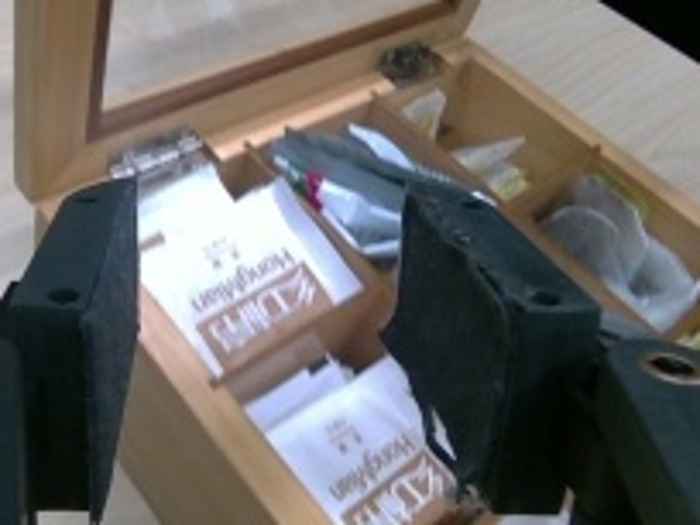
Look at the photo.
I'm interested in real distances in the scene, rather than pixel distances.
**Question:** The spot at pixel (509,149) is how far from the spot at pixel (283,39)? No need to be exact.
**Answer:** Approx. 12 centimetres

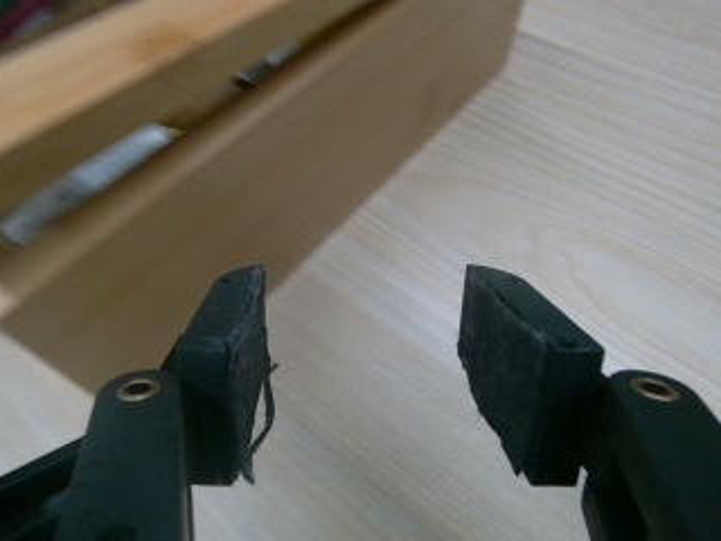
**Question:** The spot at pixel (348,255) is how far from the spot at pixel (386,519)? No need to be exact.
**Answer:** Approx. 9 centimetres

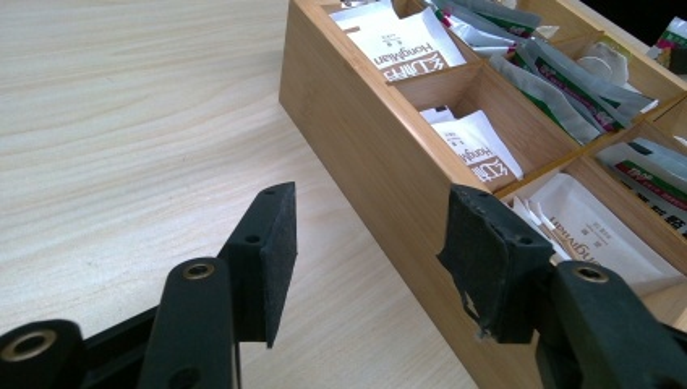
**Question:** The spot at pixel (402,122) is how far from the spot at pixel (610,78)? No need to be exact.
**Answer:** Approx. 18 centimetres

